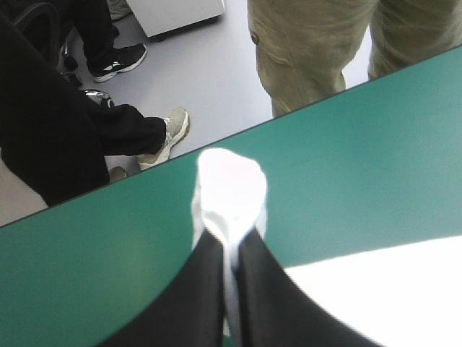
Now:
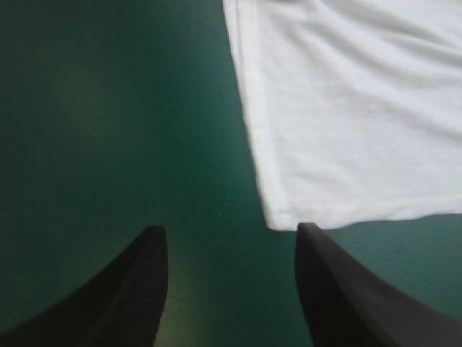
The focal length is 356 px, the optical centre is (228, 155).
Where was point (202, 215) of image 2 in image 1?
out of view
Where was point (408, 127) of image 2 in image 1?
out of view
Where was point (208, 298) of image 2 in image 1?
out of view
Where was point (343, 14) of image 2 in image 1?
out of view
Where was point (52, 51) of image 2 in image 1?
out of view
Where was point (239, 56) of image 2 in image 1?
out of view
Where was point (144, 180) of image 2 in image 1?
out of view
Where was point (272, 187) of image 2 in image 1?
out of view
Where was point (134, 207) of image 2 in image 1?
out of view
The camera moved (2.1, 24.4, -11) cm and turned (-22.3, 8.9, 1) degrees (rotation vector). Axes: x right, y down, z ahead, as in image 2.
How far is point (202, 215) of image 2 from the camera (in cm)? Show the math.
Match in image 1: out of view, so can't triangulate
Estimated depth ≈ 33.4 cm
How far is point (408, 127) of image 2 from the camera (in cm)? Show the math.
Match in image 1: out of view, so can't triangulate
Estimated depth ≈ 32.1 cm
